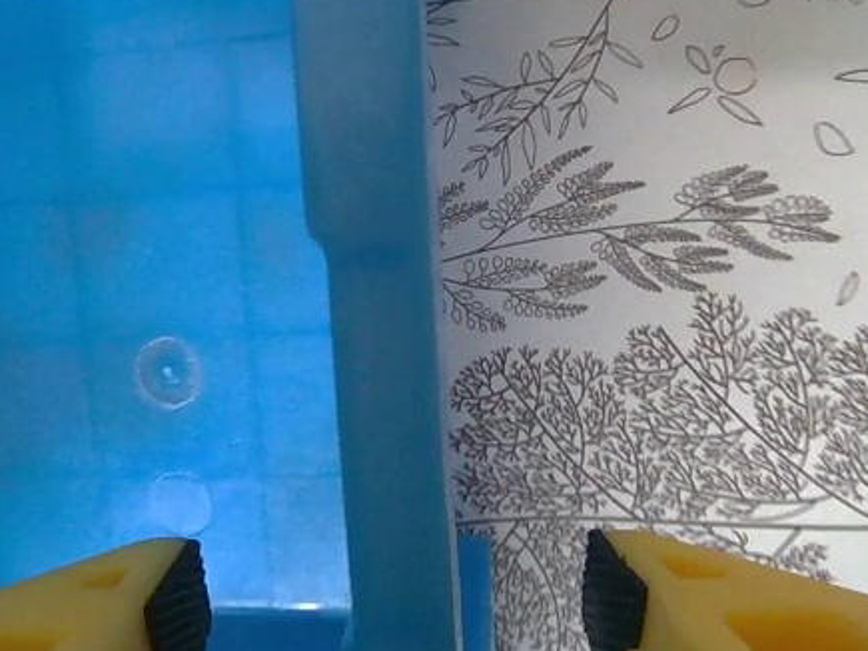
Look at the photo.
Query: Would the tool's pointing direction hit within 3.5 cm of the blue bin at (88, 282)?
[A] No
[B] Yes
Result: A
